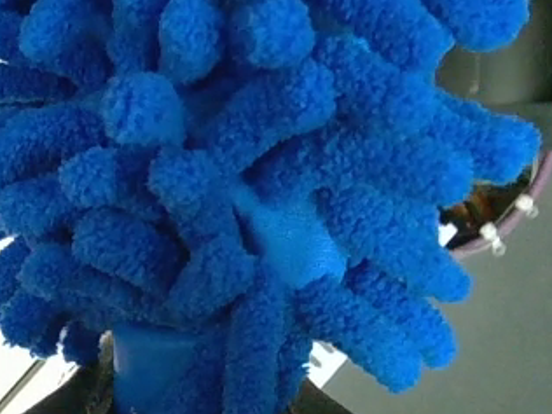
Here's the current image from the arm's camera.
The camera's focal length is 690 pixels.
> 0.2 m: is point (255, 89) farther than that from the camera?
no
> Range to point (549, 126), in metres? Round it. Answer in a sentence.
Point (549, 126) appears at a camera distance of 0.26 m.
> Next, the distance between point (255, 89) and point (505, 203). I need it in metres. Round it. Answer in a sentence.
The vector from point (255, 89) to point (505, 203) has a length of 0.36 m.
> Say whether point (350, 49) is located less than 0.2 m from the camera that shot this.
yes
